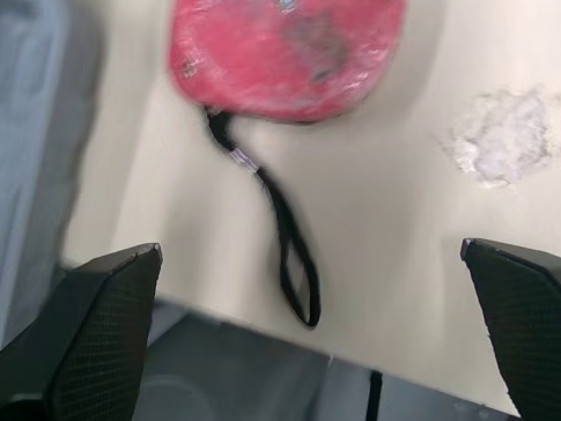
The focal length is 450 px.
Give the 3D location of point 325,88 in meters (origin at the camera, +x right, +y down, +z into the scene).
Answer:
(0.011, -0.030, 0.112)

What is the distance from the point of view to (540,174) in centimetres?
11.2

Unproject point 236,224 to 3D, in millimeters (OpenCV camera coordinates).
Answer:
(-12, 4, 129)

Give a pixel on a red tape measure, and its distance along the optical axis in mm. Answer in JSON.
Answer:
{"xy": [289, 15], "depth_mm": 113}

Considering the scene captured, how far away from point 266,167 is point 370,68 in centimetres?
3.7

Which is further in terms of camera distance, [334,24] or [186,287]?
[186,287]

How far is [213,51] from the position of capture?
0.12 metres

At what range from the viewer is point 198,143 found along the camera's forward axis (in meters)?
0.13

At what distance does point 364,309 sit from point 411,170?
3.9cm

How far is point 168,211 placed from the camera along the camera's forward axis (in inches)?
5.25

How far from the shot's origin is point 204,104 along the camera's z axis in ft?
0.40

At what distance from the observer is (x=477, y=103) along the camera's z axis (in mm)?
114

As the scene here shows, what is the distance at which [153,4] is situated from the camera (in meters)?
0.13

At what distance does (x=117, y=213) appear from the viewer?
13.7cm

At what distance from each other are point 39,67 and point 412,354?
131 millimetres

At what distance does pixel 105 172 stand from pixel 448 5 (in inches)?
4.11

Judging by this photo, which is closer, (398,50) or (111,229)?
(398,50)
